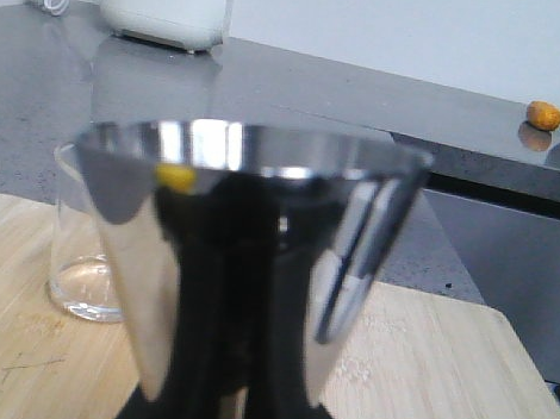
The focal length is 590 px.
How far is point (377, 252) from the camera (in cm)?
9.9
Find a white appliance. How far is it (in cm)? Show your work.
Location: (166, 4)
Opposite edges: (101, 16), (229, 16)
Size in pixels = 229 − 101 = 128 px
Actual size ≈ 21.0 cm
Depth = focal length × actual size / size in pixels = 590 × 21.0 / 128 = 96.8 cm
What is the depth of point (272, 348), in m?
0.068
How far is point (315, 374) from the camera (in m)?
0.082
